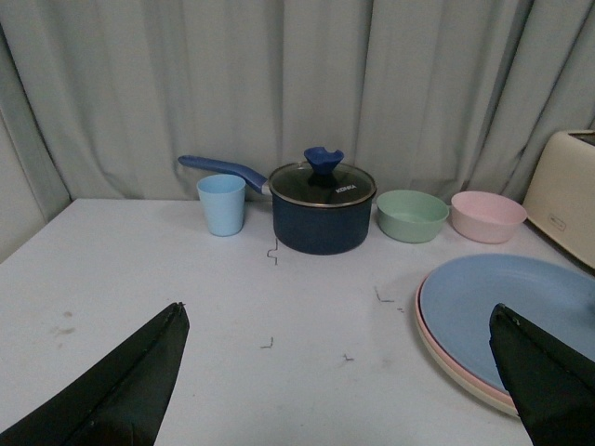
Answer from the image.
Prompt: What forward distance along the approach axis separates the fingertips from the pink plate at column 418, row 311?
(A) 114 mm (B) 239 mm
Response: B

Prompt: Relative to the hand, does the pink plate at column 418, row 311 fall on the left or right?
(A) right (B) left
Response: A

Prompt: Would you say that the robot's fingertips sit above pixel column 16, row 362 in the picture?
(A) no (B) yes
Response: B

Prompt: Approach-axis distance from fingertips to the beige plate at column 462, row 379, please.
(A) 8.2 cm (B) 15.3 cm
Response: B

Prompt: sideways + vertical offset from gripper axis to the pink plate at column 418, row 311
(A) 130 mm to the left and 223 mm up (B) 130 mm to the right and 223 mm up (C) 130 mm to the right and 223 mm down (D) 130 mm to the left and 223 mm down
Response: C

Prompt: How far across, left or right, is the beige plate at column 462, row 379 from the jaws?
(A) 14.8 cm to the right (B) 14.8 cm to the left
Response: A

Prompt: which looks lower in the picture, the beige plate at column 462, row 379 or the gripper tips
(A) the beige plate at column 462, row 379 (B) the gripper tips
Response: A

